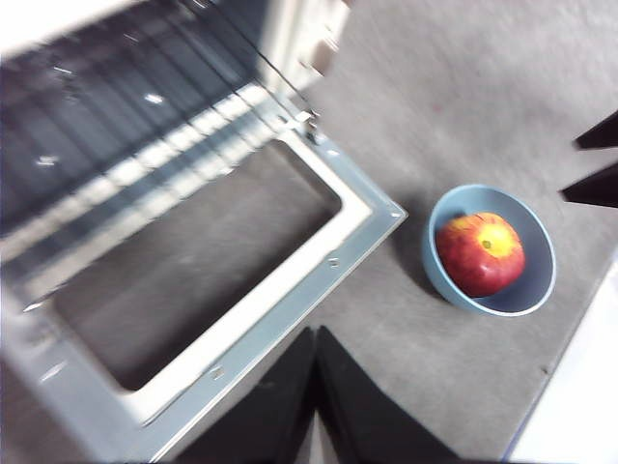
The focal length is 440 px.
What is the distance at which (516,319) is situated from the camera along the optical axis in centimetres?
42.9

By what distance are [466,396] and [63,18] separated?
38.9 centimetres

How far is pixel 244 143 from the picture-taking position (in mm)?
377

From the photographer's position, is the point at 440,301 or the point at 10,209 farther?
the point at 440,301

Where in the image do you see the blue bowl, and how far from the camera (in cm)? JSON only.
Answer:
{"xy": [537, 295], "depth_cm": 38.1}

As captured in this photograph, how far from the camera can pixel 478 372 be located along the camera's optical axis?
397 mm

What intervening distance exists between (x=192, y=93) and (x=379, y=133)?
20.4cm

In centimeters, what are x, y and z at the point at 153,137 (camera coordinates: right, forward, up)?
(-12.6, 34.1, 7.4)

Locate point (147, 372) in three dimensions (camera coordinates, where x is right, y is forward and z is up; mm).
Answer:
(-126, 329, -104)

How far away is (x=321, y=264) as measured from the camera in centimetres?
35.1

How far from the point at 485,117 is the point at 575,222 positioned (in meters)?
0.159

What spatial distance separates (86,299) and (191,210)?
10.8 cm

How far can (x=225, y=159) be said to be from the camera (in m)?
0.366

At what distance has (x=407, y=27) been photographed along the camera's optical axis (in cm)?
55.1

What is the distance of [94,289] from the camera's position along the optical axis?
34.2 cm

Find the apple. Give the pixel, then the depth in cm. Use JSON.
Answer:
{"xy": [481, 254], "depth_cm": 36.6}

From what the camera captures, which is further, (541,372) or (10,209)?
(541,372)

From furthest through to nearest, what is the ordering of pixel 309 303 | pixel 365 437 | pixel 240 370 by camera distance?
pixel 309 303 → pixel 240 370 → pixel 365 437

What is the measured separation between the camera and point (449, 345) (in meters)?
0.400
